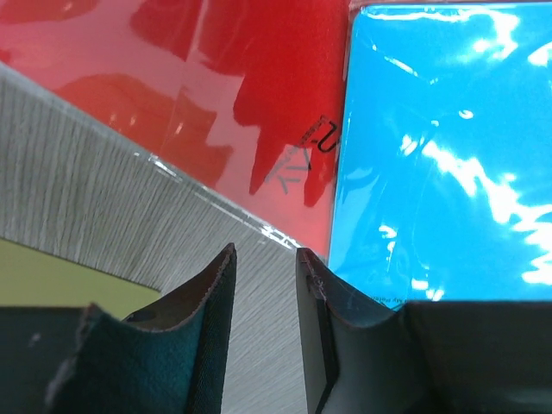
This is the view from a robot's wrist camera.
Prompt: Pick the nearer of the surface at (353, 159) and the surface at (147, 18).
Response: The surface at (147, 18)

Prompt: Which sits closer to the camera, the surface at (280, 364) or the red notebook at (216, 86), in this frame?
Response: The red notebook at (216, 86)

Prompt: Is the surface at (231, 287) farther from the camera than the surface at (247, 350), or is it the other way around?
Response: The surface at (247, 350)

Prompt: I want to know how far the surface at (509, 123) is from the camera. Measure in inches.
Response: Approx. 5.1 in

